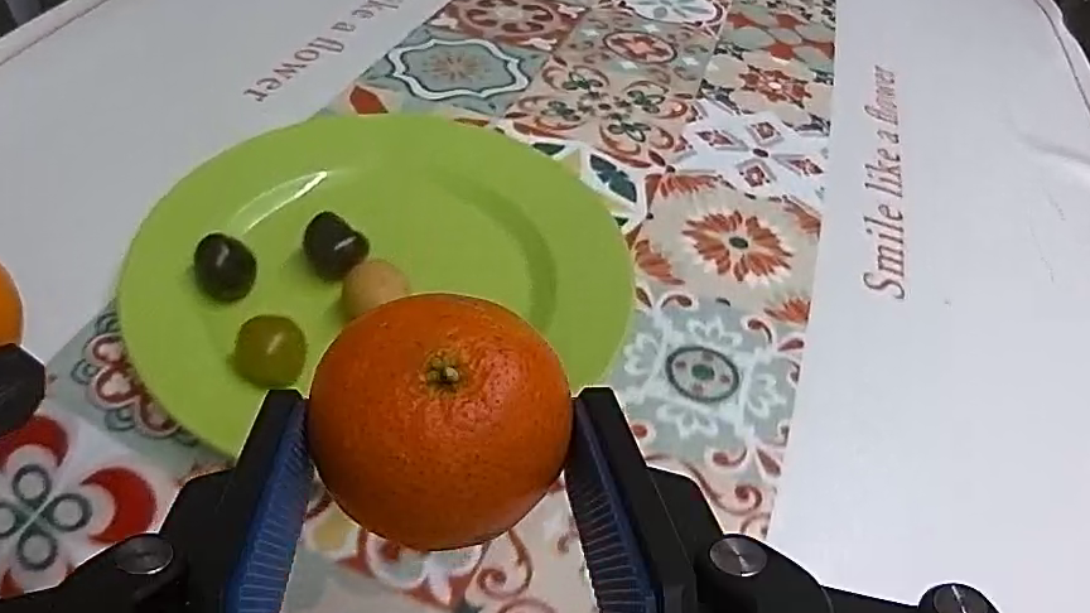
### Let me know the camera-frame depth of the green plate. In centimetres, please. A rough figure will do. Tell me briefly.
I'd estimate 37 centimeters.

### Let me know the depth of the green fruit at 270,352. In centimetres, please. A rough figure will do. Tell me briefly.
I'd estimate 28 centimeters.

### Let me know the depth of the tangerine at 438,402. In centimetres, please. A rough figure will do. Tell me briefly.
I'd estimate 10 centimeters.

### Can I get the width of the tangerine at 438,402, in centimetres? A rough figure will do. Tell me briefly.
Around 4 centimeters across.

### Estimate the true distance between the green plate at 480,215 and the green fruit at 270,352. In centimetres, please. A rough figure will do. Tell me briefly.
About 13 centimeters.

